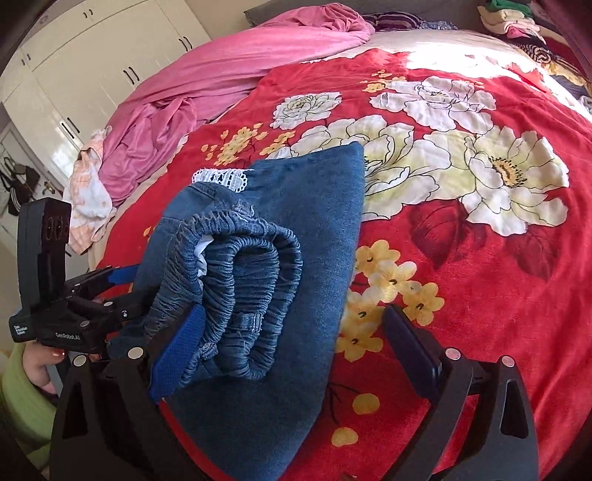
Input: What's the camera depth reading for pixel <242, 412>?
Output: About 0.096 m
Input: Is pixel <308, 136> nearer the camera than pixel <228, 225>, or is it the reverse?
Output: Pixel <228, 225>
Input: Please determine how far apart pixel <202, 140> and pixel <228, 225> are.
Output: About 0.353 m
